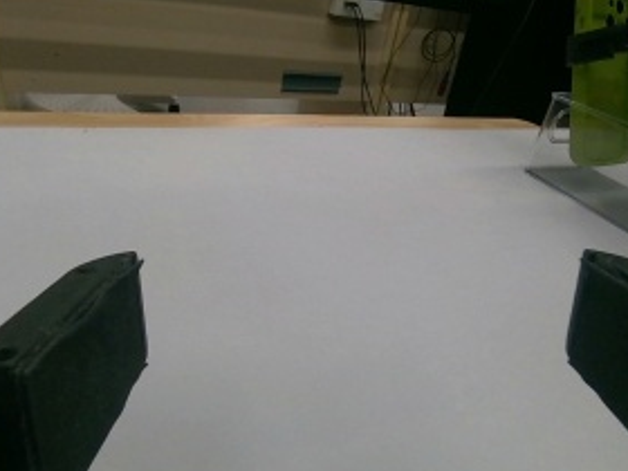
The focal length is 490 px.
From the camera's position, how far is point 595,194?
0.406 meters

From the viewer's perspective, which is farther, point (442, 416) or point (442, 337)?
point (442, 337)

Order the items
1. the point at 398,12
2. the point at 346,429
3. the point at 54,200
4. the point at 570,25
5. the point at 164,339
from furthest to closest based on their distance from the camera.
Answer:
the point at 398,12, the point at 570,25, the point at 54,200, the point at 164,339, the point at 346,429

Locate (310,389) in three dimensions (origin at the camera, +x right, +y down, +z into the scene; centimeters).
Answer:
(-0.1, 6.0, 19.0)

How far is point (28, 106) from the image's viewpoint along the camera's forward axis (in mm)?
1280

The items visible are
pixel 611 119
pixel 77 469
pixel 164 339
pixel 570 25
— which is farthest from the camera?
pixel 570 25

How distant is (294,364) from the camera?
20.0 centimetres

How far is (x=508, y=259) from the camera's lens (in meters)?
0.310

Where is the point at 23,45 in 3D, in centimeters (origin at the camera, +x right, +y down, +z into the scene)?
(-73.2, -47.8, 120.3)

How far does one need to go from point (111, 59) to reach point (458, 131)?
1.103 m

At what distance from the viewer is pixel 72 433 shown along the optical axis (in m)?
0.065

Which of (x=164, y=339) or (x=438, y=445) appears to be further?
(x=164, y=339)

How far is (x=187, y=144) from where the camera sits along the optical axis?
1.247 feet

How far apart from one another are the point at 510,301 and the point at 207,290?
16.3cm

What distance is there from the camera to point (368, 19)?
1.534m

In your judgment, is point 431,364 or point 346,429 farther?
point 431,364

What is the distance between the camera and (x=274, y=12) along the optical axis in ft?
4.635

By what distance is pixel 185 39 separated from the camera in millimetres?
1354

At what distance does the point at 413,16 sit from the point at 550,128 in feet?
4.354

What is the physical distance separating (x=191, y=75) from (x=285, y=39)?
0.997ft

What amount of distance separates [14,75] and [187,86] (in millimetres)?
447

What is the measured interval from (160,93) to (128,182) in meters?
1.209

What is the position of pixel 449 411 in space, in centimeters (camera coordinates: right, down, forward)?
(5.4, 7.0, 19.3)
